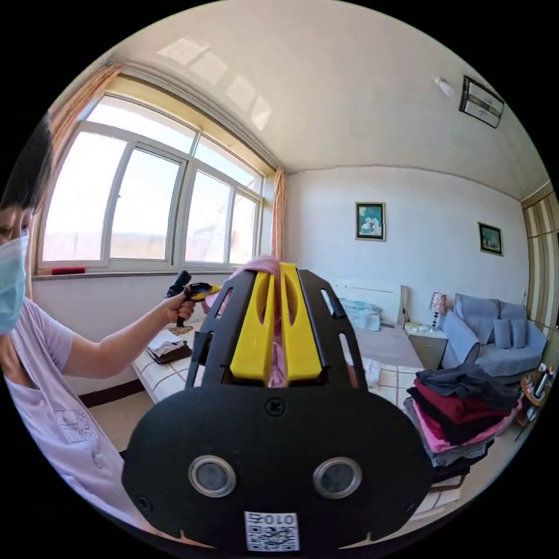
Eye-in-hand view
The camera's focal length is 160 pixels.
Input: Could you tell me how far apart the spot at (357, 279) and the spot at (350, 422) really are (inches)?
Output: 97.6 inches.
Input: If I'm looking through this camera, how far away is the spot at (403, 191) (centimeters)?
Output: 179.9 centimeters.
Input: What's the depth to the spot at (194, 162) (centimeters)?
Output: 145.5 centimeters.
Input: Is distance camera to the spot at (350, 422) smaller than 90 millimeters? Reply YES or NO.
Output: YES.
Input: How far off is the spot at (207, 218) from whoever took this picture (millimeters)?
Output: 1823 millimeters.
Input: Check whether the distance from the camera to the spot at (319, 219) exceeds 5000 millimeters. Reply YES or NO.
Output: NO.
